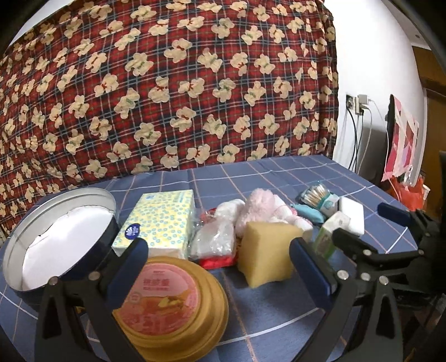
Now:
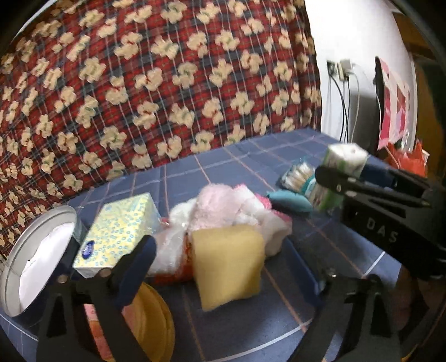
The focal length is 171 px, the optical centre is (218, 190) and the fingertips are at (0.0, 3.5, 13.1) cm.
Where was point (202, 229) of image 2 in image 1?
[254, 221]
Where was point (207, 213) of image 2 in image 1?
[259, 209]
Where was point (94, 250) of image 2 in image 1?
[141, 232]
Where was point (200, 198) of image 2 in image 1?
[254, 197]
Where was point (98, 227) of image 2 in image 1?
[142, 212]
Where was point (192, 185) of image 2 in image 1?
[221, 190]
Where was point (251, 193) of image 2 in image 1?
[283, 202]
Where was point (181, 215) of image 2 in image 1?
[227, 211]
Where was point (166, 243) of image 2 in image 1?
[221, 231]
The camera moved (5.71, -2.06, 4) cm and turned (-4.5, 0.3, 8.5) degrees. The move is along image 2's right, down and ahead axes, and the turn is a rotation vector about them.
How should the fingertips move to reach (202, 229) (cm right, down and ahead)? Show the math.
In image 1: (254, 221)
Lens distortion: small
With the camera's turn undone = (254, 221) rotated by (4.5, -0.3, -8.5) degrees = (256, 202)
Parallax in x = 256 - 202 = 54 px
Pixels from centre = 256 - 218 = 38 px
Depth = (focal length * move right - pixels from centre * move ahead) / parallax = (171 * 5.71 - 38 * 4) / 54 = (976.41 - 152) / 54 = 824.41 / 54 = 15.3 cm
Right of the camera = (x - centre x) * depth / focal length = (202 - 218) * 15.3 / 171 = -1.4 cm
Down from the camera = (y - centre y) * depth / focal length = (229 - 190) * 15.3 / 171 = 3.5 cm
Offset = (right, down, depth) - fingertips = (-1.4, 3.5, 15.3) - (0.0, 3.5, 13.1) = (-1.4, 0.0, 2.2) cm
Between the fingers? no
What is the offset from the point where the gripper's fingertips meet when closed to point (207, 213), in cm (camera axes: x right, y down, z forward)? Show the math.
In image 1: (259, 209)
Lens distortion: small
With the camera's turn undone = (259, 209) rotated by (4.5, -0.3, -8.5) degrees = (259, 189)
Parallax in x = 259 - 207 = 52 px
Pixels from centre = 259 - 218 = 41 px
Depth = (focal length * move right - pixels from centre * move ahead) / parallax = (171 * 5.71 - 41 * 4) / 52 = (976.41 - 164) / 52 = 812.41 / 52 = 15.6 cm
Right of the camera = (x - centre x) * depth / focal length = (207 - 218) * 15.6 / 171 = -1.0 cm
Down from the camera = (y - centre y) * depth / focal length = (213 - 190) * 15.6 / 171 = 2.1 cm
Offset = (right, down, depth) - fingertips = (-1.0, 2.1, 15.6) - (0.0, 3.5, 13.1) = (-1.0, -1.4, 2.5) cm
Between the fingers? no
